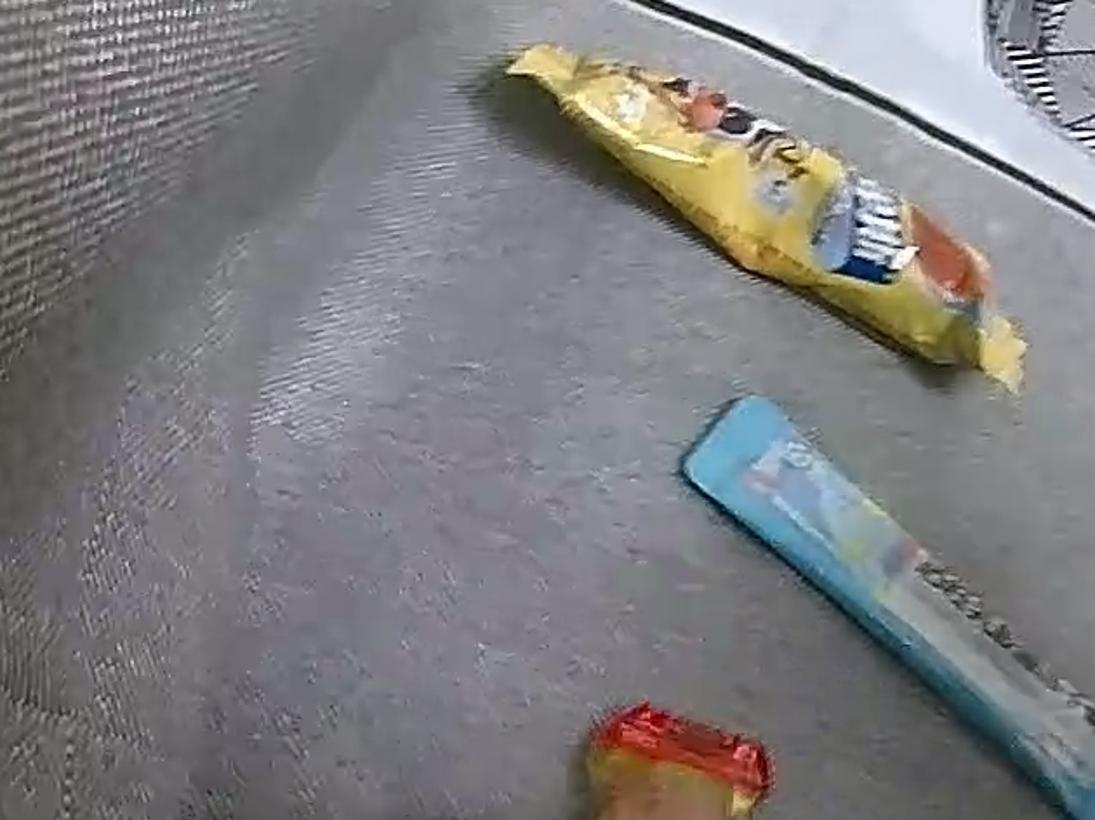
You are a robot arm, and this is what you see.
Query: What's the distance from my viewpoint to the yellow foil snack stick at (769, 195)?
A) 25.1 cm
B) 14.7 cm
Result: A
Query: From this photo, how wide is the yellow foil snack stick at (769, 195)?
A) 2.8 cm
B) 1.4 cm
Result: A
